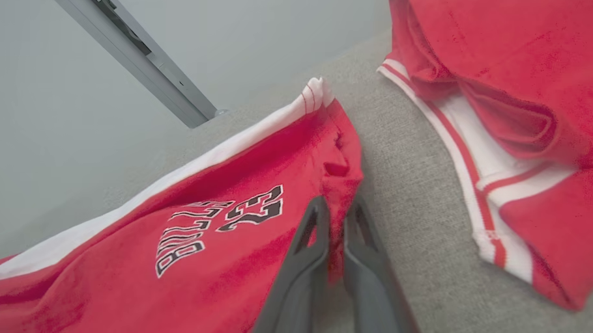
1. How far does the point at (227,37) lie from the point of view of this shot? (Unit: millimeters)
~583 millimetres
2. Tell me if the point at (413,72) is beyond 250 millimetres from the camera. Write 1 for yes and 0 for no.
0
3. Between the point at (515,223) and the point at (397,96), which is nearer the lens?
the point at (515,223)
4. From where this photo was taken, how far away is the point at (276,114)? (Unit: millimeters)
~183 millimetres
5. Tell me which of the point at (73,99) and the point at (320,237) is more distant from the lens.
the point at (73,99)
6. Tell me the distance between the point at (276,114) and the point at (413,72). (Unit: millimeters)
~79 millimetres
